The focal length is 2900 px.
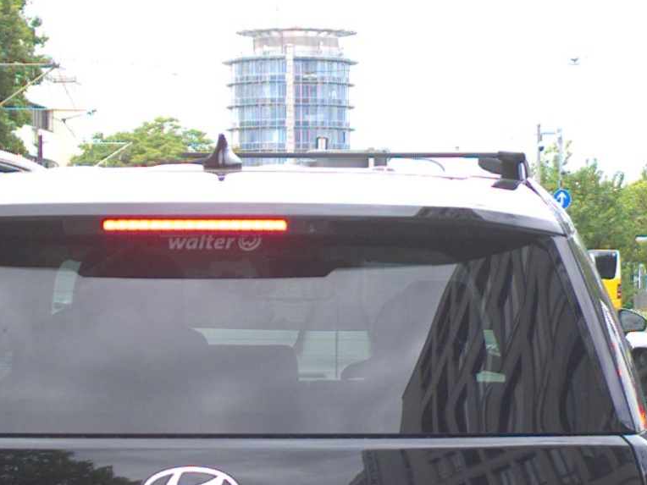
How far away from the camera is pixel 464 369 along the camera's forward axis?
489 cm

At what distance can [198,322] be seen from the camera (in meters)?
7.38

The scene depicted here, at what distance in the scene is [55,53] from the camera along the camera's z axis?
80.3 meters

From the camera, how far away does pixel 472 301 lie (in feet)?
16.0

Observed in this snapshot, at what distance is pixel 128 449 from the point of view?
5012 millimetres

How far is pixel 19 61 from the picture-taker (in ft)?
248

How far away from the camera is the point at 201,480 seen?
192 inches
